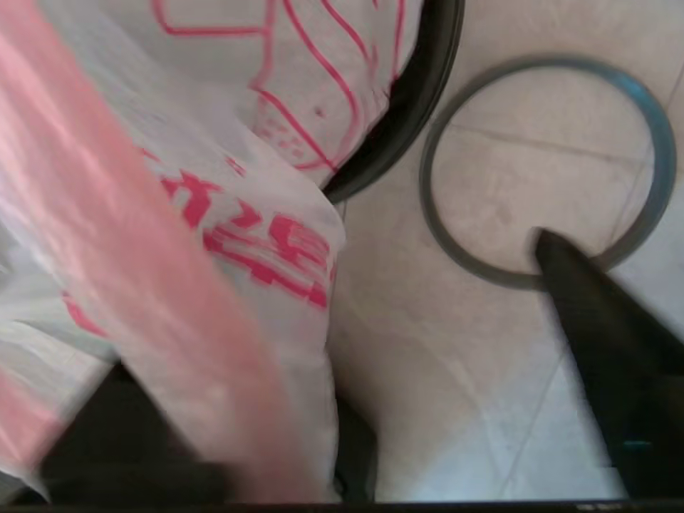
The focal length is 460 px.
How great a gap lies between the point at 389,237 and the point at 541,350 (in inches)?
9.56

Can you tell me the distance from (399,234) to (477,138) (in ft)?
0.466

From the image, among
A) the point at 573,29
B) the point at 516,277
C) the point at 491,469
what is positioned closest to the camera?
the point at 573,29

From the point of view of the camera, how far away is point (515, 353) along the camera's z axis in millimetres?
584

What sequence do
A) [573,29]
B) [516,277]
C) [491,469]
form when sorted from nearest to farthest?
[573,29] → [516,277] → [491,469]

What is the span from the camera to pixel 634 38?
41.6cm

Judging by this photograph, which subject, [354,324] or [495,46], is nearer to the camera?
[495,46]

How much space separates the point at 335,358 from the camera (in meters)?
0.666

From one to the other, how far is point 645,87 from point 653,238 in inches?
6.26

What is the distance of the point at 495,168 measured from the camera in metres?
0.498

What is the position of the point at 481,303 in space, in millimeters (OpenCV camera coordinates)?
(175, 59, 569)

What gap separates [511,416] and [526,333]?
5.43 inches

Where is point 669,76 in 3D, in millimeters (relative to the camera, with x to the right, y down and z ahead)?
(309, -170, 419)

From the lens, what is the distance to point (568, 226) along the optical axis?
502 millimetres

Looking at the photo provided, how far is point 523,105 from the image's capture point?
0.466 metres

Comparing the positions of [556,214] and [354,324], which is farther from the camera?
[354,324]

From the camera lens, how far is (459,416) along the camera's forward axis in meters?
0.649

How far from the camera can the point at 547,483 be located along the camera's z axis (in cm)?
65.5

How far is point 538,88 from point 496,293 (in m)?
0.239

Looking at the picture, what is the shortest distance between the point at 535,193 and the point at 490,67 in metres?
0.143

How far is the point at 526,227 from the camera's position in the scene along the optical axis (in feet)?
1.695

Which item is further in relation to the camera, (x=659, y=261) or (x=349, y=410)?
(x=349, y=410)

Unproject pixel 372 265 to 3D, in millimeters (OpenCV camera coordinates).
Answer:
(39, 11, 582)
